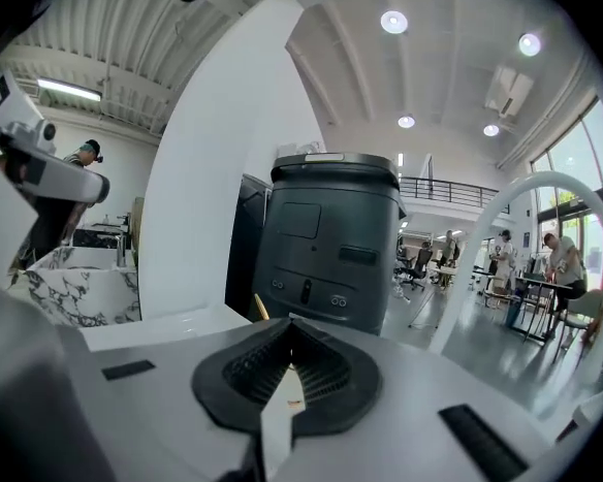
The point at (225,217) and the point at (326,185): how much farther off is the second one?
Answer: 96 mm.
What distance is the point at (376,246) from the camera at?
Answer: 482 mm.
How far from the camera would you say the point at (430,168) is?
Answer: 4132 mm.
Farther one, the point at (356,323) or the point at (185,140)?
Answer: The point at (356,323).
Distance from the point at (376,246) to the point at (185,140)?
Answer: 622 mm.
